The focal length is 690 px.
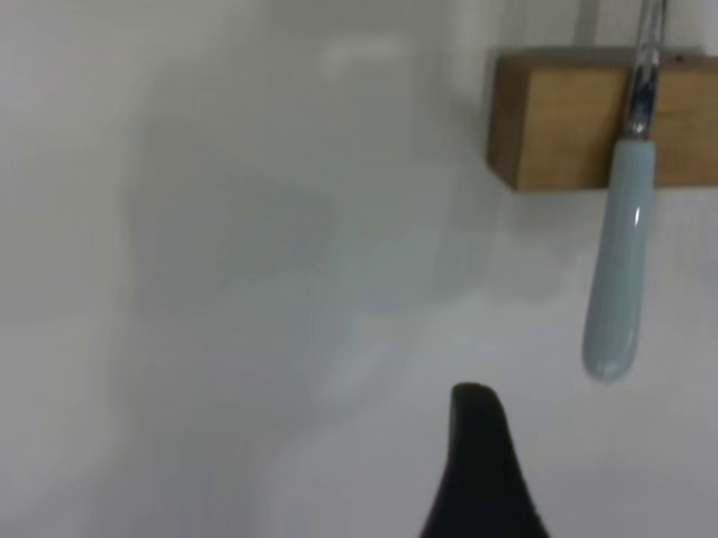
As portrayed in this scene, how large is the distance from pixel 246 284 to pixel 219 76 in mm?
62

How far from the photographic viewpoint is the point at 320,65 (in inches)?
7.41

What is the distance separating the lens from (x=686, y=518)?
267 millimetres

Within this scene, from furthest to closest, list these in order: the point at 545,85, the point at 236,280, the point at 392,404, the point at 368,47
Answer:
the point at 392,404
the point at 236,280
the point at 368,47
the point at 545,85

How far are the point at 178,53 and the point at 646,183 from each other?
124 mm

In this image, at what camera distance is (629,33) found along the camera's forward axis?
192mm

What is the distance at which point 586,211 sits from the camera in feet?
0.69

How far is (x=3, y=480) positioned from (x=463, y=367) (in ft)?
0.52

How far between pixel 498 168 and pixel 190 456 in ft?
0.46

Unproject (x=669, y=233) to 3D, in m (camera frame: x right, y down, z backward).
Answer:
(0.095, -0.014, -0.218)

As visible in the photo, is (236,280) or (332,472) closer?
(236,280)

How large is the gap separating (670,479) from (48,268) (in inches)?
8.93

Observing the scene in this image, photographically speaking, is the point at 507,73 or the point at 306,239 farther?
the point at 306,239

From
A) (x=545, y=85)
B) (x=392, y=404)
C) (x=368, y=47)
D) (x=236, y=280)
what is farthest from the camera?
(x=392, y=404)

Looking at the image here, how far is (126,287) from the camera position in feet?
0.68

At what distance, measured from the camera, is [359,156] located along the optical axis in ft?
0.65

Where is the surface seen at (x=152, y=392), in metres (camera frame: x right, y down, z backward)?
(-0.069, 0.038, -0.223)

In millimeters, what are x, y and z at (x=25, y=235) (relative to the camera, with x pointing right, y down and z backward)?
(-98, -12, -199)

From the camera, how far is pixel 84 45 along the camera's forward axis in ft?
0.59

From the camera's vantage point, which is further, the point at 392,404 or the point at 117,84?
the point at 392,404

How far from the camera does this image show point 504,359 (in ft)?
0.76

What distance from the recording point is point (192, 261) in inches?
8.15

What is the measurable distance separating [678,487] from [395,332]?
0.423ft
